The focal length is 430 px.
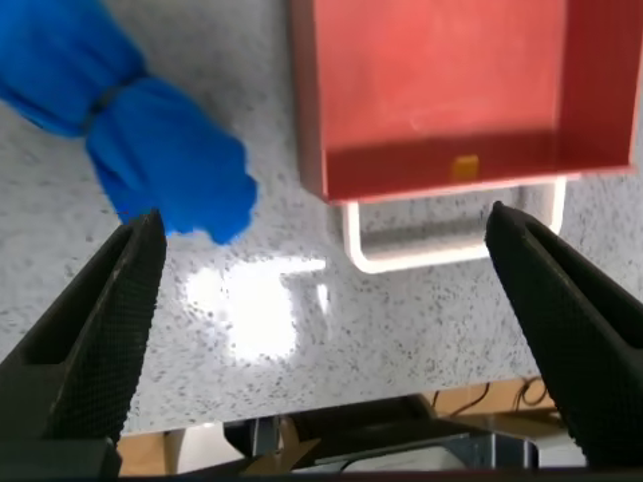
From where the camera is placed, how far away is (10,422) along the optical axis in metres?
0.060

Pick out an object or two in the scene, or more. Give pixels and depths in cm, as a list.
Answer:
- drawer (461, 95): 30.1 cm

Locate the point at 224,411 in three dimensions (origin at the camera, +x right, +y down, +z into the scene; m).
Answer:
(-0.069, 0.121, 0.304)

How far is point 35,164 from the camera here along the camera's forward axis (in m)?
0.240

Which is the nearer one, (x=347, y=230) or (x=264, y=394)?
(x=347, y=230)

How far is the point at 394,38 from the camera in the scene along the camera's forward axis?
0.281 metres

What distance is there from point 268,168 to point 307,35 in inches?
3.27

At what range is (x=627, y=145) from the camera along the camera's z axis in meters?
0.271

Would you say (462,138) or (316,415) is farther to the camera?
(316,415)

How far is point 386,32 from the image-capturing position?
0.279m

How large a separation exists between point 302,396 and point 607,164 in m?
0.254

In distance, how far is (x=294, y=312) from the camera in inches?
11.90

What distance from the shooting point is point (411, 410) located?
1.618 ft

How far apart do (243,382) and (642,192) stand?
342 millimetres

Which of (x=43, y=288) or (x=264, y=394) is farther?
(x=264, y=394)

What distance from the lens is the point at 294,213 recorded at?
0.288m

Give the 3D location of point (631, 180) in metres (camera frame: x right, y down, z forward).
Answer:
(0.241, -0.048, 0.352)

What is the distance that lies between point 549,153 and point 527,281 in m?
0.263
